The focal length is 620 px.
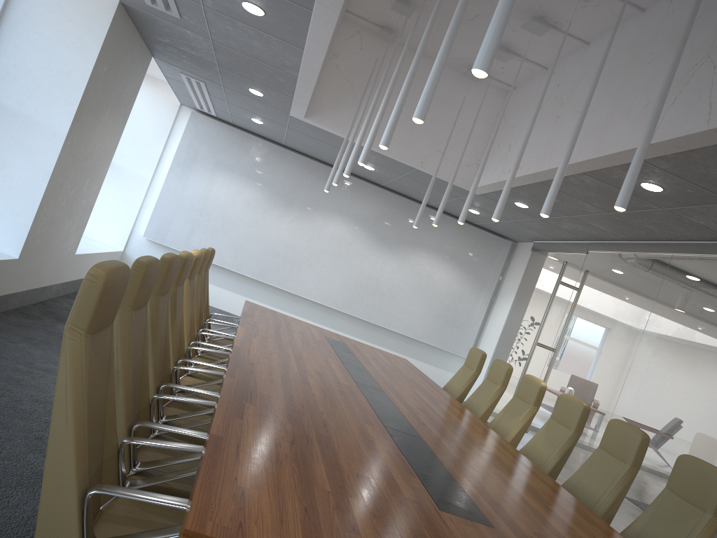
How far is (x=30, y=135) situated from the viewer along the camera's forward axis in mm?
6430

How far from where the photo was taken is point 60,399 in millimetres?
2176

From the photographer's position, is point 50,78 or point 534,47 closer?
point 50,78

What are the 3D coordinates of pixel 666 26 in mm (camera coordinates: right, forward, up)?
(2634, 5302, 2066)

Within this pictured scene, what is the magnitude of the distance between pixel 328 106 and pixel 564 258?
4625 mm

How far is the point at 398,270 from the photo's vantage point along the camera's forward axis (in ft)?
39.4

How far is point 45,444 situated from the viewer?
392cm

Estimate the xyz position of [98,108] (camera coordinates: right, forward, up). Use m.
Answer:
(-2.99, 7.13, 1.84)

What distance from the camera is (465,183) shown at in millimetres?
9033

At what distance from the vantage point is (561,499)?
3701 millimetres

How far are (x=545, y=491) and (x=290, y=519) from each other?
2285mm

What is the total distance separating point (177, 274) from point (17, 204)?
2.97m

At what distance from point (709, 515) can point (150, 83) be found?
10.8 m

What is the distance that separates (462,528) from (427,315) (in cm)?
967

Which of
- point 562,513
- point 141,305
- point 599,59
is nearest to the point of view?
point 141,305

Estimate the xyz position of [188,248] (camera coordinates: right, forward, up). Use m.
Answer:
(-3.11, 11.38, 0.38)

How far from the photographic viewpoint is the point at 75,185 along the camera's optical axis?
7383 millimetres

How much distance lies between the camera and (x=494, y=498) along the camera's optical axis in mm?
3148

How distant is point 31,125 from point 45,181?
0.60 meters

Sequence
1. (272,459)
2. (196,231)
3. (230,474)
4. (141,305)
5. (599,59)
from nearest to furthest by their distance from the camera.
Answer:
(230,474)
(272,459)
(141,305)
(599,59)
(196,231)

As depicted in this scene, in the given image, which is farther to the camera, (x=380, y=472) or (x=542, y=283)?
(x=542, y=283)

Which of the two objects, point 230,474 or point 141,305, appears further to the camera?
point 141,305

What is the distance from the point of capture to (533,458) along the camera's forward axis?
5.33 m
